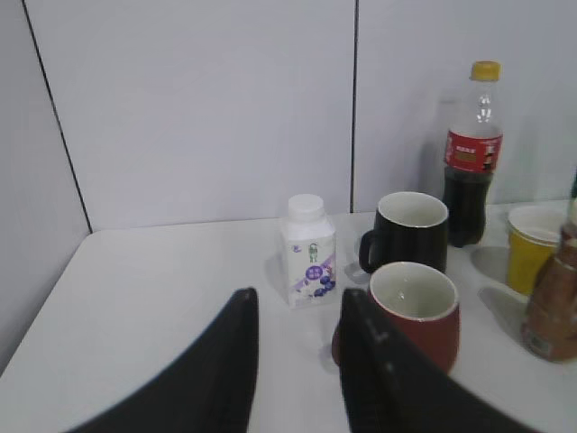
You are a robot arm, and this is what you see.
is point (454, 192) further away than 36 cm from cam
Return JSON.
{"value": true}
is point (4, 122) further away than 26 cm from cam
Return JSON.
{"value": true}
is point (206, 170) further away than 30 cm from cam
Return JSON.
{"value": true}
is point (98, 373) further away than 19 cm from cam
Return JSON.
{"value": true}
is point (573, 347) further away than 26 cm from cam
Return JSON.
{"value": true}
